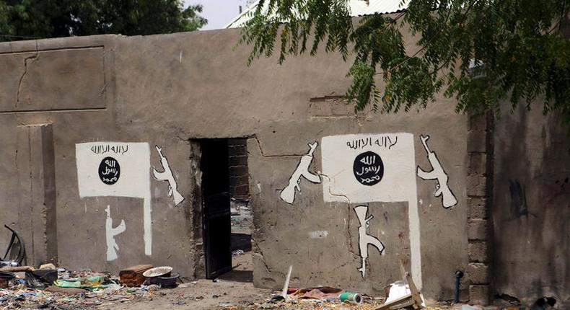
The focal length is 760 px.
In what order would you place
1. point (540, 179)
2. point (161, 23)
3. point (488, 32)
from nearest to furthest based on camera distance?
1. point (488, 32)
2. point (540, 179)
3. point (161, 23)

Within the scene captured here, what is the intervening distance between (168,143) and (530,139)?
178 inches

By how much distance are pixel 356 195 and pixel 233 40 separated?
2.46m

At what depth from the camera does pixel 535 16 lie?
20.2 ft

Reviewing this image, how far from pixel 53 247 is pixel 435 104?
5.78 meters

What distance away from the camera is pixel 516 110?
318 inches

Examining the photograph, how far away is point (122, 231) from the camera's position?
10.3m

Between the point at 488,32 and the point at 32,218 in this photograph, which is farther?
the point at 32,218

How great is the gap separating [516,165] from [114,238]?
5.40m

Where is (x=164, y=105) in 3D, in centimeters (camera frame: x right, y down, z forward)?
(-158, -65, 990)

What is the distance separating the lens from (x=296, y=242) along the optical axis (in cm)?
921

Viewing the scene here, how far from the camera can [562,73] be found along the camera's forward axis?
6.22 metres

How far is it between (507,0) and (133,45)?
5430 millimetres

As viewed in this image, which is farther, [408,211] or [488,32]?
[408,211]

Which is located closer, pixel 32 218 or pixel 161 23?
pixel 32 218

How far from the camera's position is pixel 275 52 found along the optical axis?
361 inches

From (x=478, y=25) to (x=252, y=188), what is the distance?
402 centimetres

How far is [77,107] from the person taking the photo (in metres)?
10.4

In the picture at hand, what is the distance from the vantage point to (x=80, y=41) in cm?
1040

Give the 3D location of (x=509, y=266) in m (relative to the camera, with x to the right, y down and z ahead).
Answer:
(2.45, 1.22, 8.27)

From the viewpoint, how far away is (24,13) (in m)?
18.4

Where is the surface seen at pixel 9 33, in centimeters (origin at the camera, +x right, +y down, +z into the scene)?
(-669, -295, 1834)

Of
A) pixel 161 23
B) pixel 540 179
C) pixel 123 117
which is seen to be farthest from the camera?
pixel 161 23
